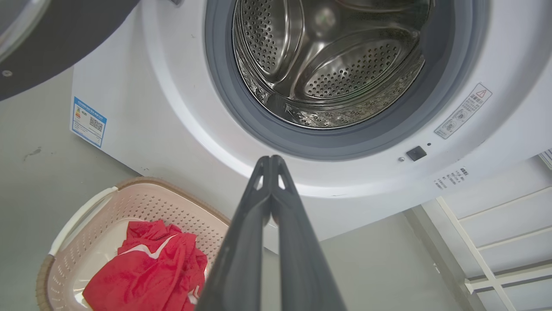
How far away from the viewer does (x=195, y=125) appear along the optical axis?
1.250 feet

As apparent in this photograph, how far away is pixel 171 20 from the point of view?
0.937 ft

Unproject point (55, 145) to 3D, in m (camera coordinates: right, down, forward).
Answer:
(-0.468, -0.007, 0.441)

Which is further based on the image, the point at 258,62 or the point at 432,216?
the point at 432,216

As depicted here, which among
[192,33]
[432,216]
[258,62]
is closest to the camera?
[192,33]

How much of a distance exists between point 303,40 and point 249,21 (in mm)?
172

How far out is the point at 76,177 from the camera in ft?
1.44

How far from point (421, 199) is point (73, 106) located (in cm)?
67.7

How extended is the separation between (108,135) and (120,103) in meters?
0.11

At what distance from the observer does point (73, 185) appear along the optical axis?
42.9cm

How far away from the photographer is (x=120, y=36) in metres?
0.29

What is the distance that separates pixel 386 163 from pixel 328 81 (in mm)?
409

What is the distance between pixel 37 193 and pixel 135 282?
0.27 metres

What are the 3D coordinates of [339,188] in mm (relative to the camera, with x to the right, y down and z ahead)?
(128, 77, 408)

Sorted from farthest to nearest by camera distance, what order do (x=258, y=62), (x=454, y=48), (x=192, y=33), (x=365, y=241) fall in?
1. (x=365, y=241)
2. (x=258, y=62)
3. (x=192, y=33)
4. (x=454, y=48)

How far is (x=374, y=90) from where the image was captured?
0.68 meters

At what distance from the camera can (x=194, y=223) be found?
0.46 meters

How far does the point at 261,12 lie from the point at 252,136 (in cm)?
43.6

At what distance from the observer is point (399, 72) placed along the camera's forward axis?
617 mm

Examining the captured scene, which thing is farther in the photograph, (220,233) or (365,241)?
(365,241)

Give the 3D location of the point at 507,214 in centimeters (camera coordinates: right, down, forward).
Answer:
(157.7, 44.1, 133.4)

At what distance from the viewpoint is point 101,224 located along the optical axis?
382 millimetres

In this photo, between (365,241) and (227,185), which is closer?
(227,185)
